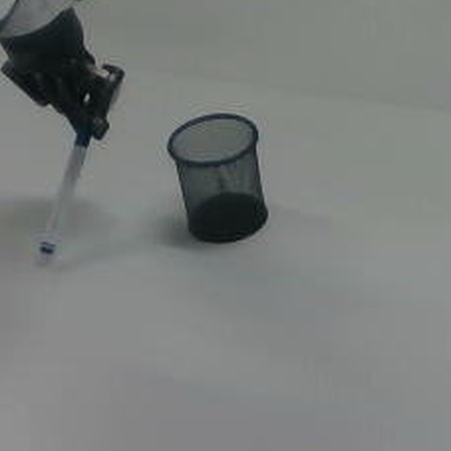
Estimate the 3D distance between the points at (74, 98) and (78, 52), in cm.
5.8
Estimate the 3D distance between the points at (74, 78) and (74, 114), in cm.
8.0
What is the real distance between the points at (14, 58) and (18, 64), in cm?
0.8
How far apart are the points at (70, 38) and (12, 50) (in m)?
0.053
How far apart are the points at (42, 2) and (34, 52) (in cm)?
5.8
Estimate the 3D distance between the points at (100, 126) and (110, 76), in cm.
8.6
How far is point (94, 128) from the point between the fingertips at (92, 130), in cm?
2.6
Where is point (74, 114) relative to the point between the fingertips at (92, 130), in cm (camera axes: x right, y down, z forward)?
-1.6, -1.6, -1.8
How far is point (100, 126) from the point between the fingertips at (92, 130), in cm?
3.0
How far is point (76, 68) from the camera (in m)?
1.134
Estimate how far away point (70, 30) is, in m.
1.112
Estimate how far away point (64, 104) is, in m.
1.205
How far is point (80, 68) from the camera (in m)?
1.134
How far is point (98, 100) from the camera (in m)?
1.161
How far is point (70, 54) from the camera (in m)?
1.120
